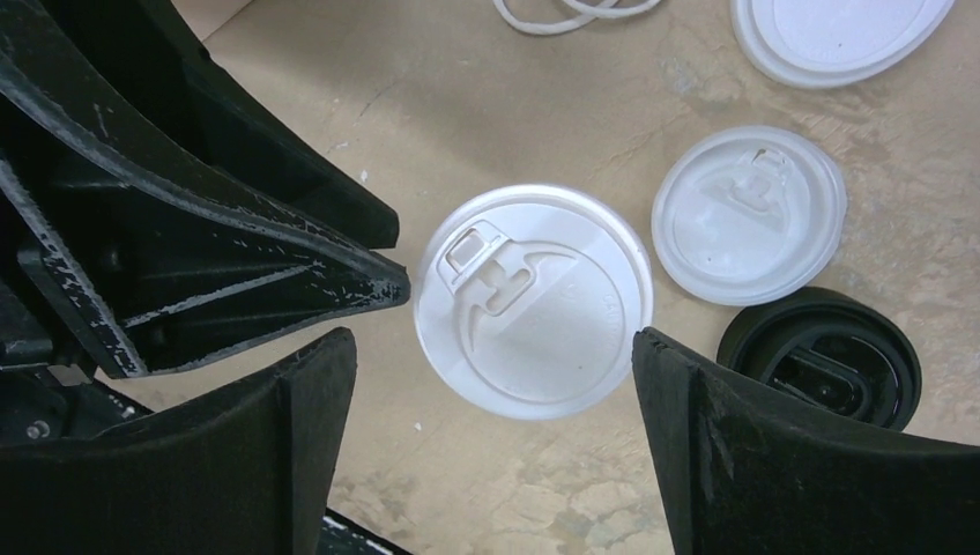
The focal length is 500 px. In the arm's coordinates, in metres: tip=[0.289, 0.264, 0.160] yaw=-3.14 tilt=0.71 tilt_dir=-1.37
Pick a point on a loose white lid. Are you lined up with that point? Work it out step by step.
Loose white lid: at (750, 213)
Where the gripper would land if lowered straight down: (509, 312)
Offset right in the image ≈ 0.112 m
Offset up in the image ≈ 0.030 m
Image right, in the arm's axes = (cos(yaw), sin(yaw)) = (cos(-3.14), sin(-3.14)) = (-1.000, -0.002)
Image up, in the arm's axes = (-sin(yaw), cos(yaw)) = (0.002, -1.000)
Move = offset right * image right + offset up * image up = 0.112 * (-1.000, -0.002) + 0.030 * (0.002, -1.000) = (-0.112, -0.030) m
Goal = tip + move = (0.289, 0.264) + (-0.112, -0.030) = (0.177, 0.234) m
Length of the move = sqrt((-0.112)^2 + (-0.030)^2) = 0.116 m
Lined up (within 0.02 m)? 0.116 >= 0.02, so no
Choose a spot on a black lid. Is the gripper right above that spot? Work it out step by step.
Black lid: at (824, 360)
Where the gripper would land if lowered straight down: (509, 312)
Offset right in the image ≈ 0.143 m
Offset up in the image ≈ -0.039 m
Image right, in the arm's axes = (cos(yaw), sin(yaw)) = (cos(-3.14), sin(-3.14)) = (-1.000, -0.002)
Image up, in the arm's axes = (-sin(yaw), cos(yaw)) = (0.002, -1.000)
Move = offset right * image right + offset up * image up = 0.143 * (-1.000, -0.002) + (-0.039) * (0.002, -1.000) = (-0.143, 0.039) m
Goal = tip + move = (0.289, 0.264) + (-0.143, 0.039) = (0.146, 0.303) m
Length of the move = sqrt((-0.143)^2 + 0.039^2) = 0.148 m
Lined up (within 0.02 m)? 0.148 >= 0.02, so no
